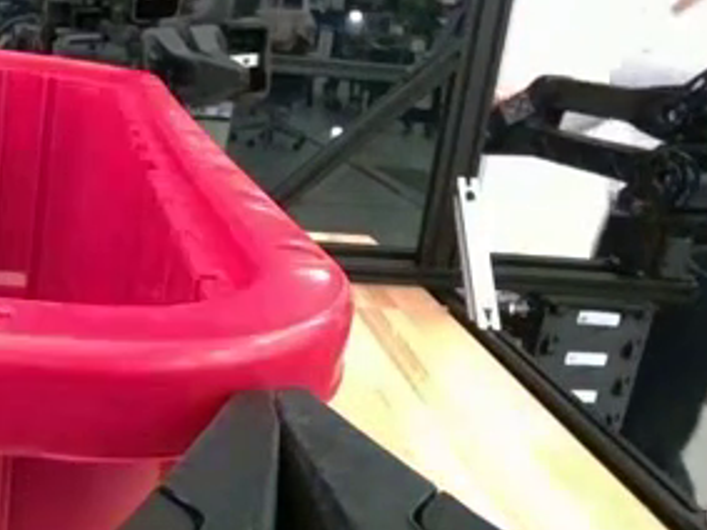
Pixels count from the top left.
The photo places the spot at pixel (233, 253) at a depth of 16 cm.
The camera sees the spot at pixel (176, 523) at a depth of 6 cm.
Depth-wise, the spot at pixel (365, 211) exceeds the spot at pixel (440, 301) by 14 cm.
From where the picture was taken, the spot at pixel (383, 486) is about 7 cm away.
Comparing the spot at pixel (98, 28) with the spot at pixel (400, 206), the nearer to the camera is the spot at pixel (98, 28).
The vector from the spot at pixel (383, 486) to the spot at pixel (176, 523) has a length of 2 cm.
From the spot at pixel (365, 211) to the spot at pixel (233, 253) it is 81 cm.
